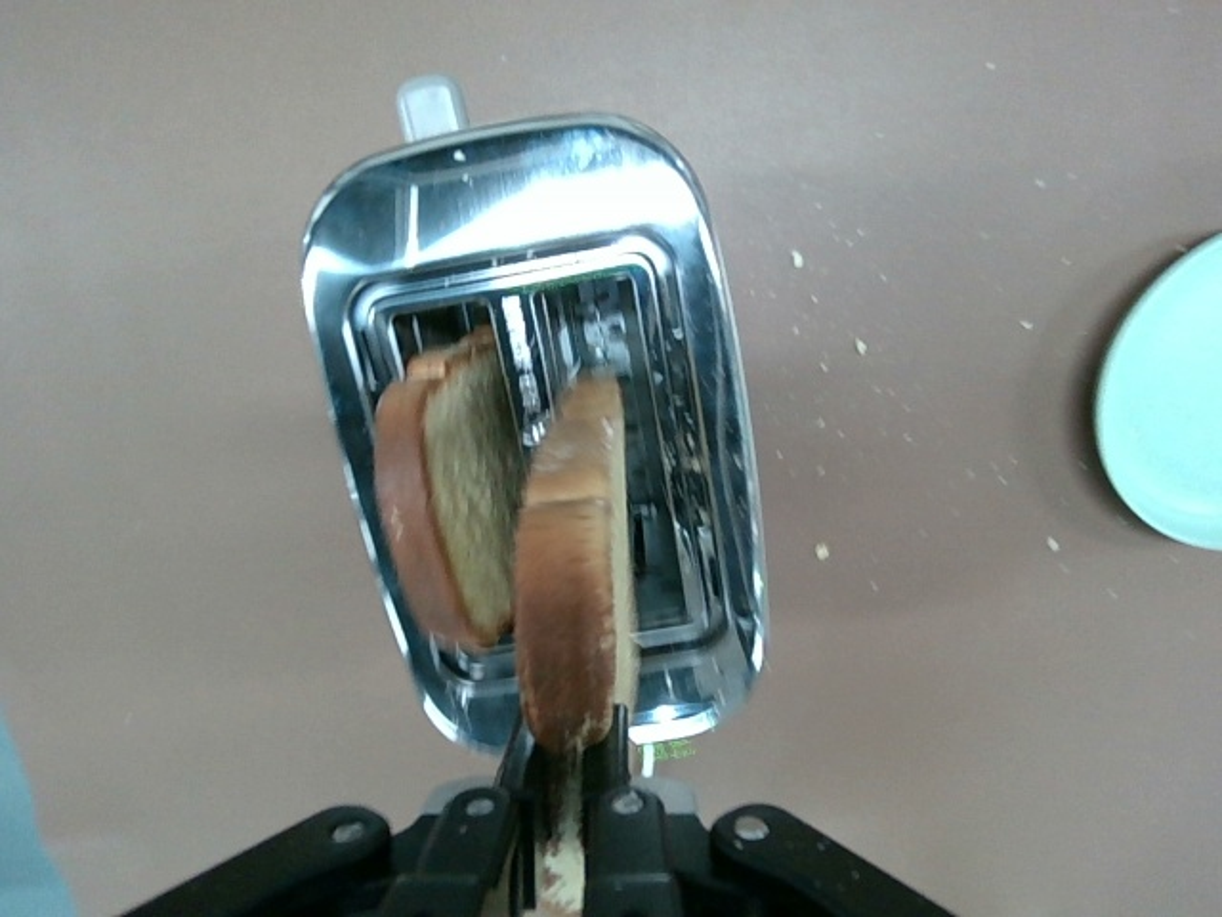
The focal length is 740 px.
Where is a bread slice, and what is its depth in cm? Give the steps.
Pixel: (447, 457)
Opposite edges: (448, 348), (448, 640)
Size in pixels = 640 − 348 = 292 px
Real size ≈ 10.3 cm
Distance from the camera = focal length × real size ÷ size in pixels = 740 × 10.3 ÷ 292 = 26.1 cm
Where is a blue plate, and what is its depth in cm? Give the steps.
Pixel: (1159, 381)
Opposite edges: (1158, 279), (1158, 530)
Size in pixels = 530 − 279 = 251 px
Real size ≈ 15.3 cm
Distance from the camera = focal length × real size ÷ size in pixels = 740 × 15.3 ÷ 251 = 45.1 cm
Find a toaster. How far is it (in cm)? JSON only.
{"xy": [548, 230], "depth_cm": 24.9}
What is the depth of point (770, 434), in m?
0.46
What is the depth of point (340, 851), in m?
0.10
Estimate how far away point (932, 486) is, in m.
0.47
